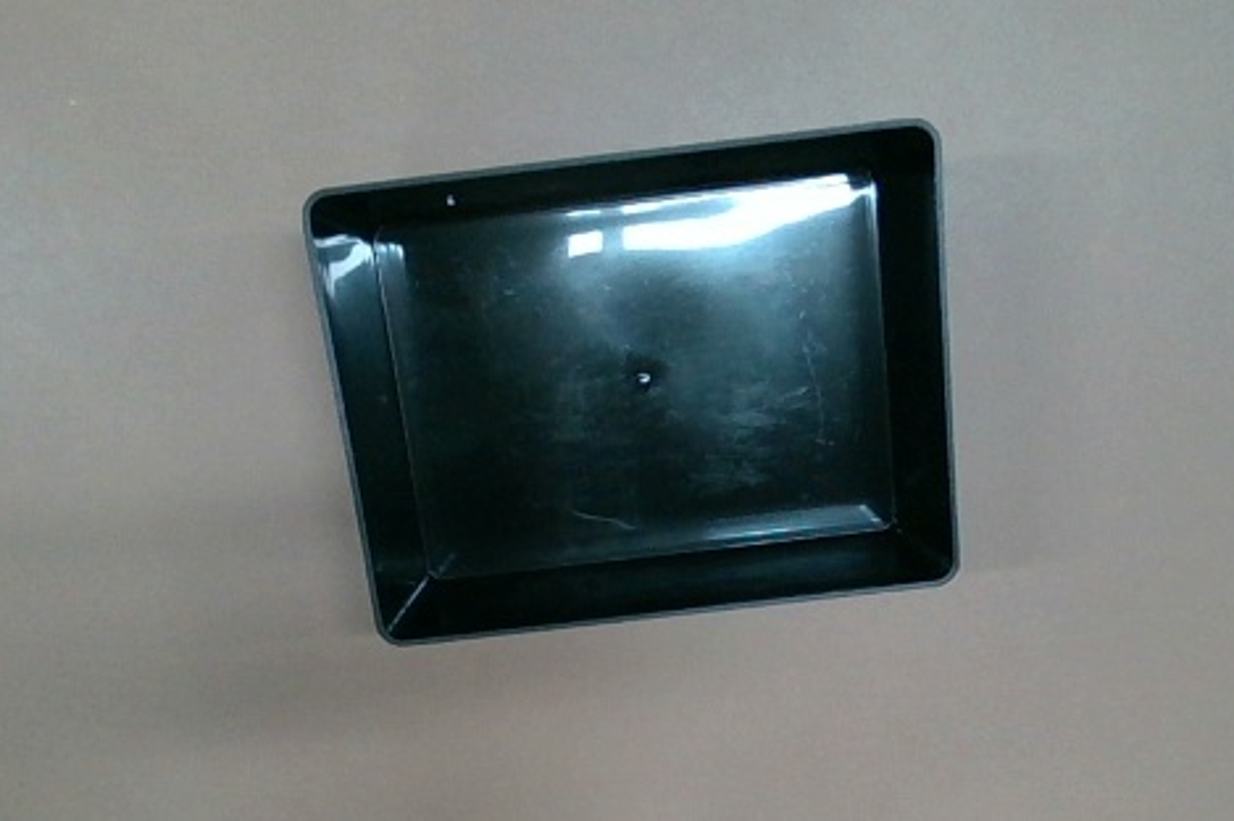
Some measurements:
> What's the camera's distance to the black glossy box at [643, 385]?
24.6in
